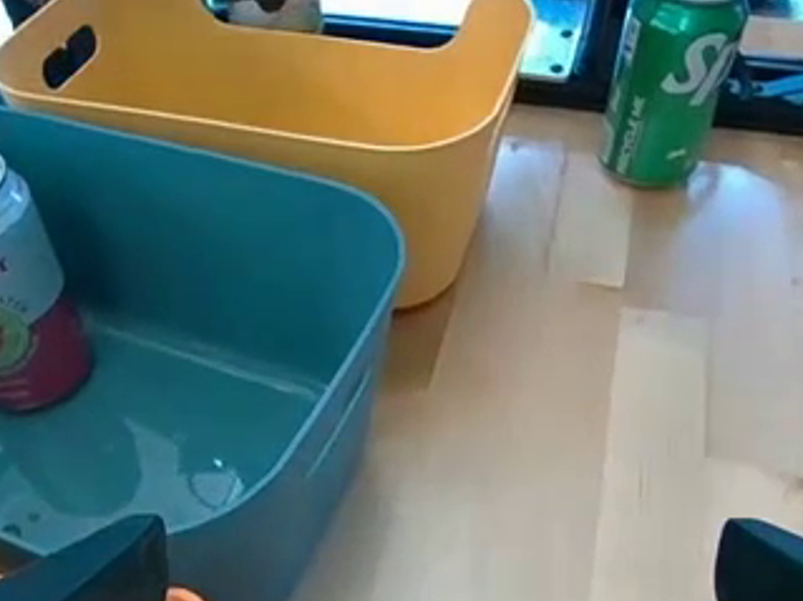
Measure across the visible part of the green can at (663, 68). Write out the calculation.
True size ≈ 6.2 cm
Endpoints: (619, 55), (720, 86)
Apparent size = √((720 - 619)² + (86 - 55)²) = 106 px
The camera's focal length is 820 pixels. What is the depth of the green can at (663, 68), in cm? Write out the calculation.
Distance = focal length · true size / apparent size = 820 · 6.2 / 106 = 48.0 cm
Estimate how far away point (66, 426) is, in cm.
42.3
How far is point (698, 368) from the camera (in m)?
0.43
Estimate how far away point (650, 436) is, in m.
0.41
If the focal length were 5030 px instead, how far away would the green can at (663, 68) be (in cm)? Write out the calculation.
Distance = focal length · true size / apparent size = 5030 · 6.2 / 106 = 294.2 cm
